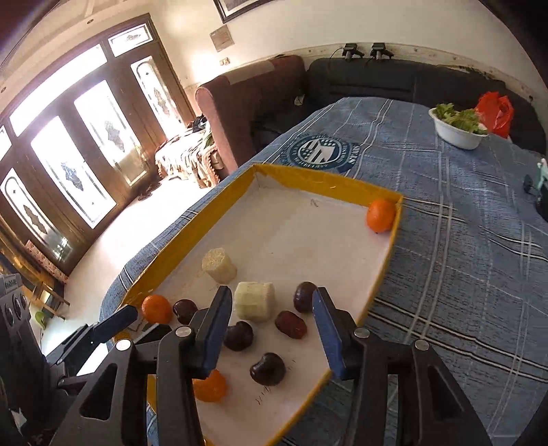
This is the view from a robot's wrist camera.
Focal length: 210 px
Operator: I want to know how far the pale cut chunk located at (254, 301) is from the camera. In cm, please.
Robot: That's 18.0cm.
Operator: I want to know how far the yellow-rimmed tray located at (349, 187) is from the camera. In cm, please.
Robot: That's 24.5cm.
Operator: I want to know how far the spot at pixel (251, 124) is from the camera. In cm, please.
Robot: That's 128.7cm.
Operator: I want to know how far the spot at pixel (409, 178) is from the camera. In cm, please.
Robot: That's 25.8cm.
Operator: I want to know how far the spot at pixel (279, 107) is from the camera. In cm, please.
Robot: That's 133.8cm.
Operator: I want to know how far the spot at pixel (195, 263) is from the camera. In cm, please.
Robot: That's 26.6cm.
